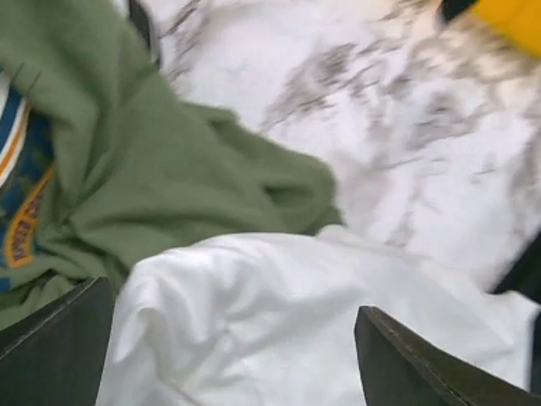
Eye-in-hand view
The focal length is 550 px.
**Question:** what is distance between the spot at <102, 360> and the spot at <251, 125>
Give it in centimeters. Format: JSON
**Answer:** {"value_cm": 27.8}

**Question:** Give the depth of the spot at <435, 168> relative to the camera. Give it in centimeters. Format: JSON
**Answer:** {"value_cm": 42.6}

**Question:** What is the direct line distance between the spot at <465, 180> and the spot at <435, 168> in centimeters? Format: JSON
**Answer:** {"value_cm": 2.5}

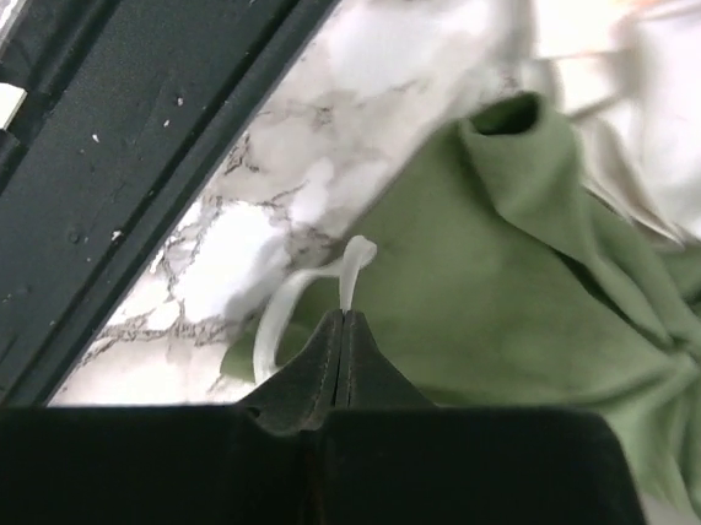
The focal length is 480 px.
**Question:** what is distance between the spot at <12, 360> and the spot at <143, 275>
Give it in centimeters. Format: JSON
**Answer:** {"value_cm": 6.7}

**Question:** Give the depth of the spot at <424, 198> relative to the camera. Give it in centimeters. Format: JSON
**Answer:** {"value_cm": 19.0}

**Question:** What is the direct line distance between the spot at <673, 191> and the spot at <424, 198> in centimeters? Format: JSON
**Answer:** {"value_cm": 9.5}

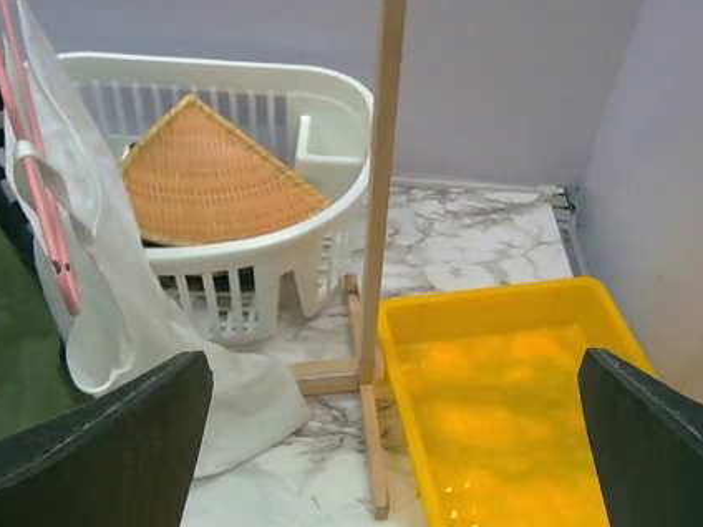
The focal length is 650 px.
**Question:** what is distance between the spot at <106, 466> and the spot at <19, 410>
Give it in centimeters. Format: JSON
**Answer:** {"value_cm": 46.0}

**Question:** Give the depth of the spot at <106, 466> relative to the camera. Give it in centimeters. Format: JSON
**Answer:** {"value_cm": 10.4}

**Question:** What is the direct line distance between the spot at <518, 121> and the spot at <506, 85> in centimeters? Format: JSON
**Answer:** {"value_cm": 5.6}

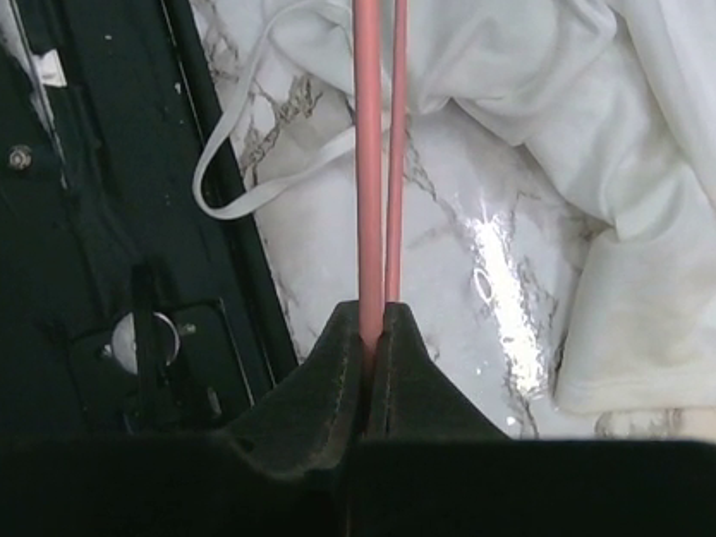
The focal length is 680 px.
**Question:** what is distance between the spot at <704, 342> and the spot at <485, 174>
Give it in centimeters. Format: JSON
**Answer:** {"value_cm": 13.7}

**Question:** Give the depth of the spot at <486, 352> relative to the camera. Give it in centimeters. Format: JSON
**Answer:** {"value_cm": 31.8}

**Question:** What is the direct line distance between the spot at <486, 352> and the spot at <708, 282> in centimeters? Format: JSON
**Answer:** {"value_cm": 11.0}

